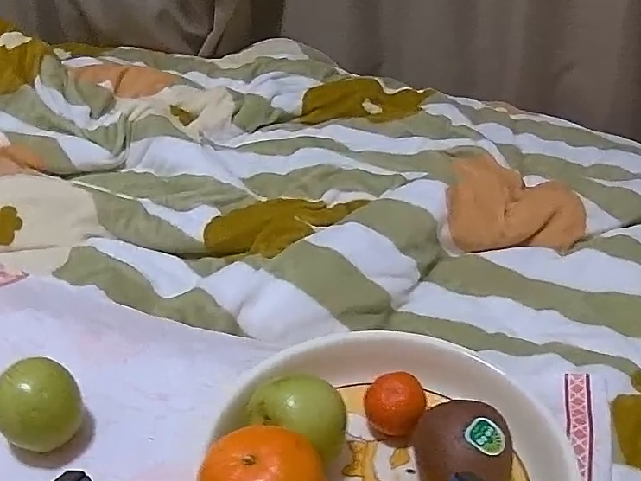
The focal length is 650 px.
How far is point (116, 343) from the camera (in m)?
0.440
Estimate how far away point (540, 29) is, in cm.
115.4
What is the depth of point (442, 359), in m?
0.377
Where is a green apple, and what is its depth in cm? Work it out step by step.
Location: (37, 404)
Endpoints: (10, 365), (65, 447)
Size in pixels = √((65 − 10)² + (447 − 365)²) = 99 px
Actual size ≈ 5.7 cm
Distance = focal length × actual size / size in pixels = 650 × 5.7 / 99 = 37.4 cm
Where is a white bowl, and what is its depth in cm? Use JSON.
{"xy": [533, 439], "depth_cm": 33.6}
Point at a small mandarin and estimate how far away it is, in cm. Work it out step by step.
Location: (396, 404)
Endpoints: (376, 436), (409, 374)
Size in pixels = √((409 − 376)² + (436 − 374)²) = 70 px
Actual size ≈ 4.0 cm
Distance = focal length × actual size / size in pixels = 650 × 4.0 / 70 = 37.1 cm
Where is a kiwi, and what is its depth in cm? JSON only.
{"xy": [465, 443], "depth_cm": 30.9}
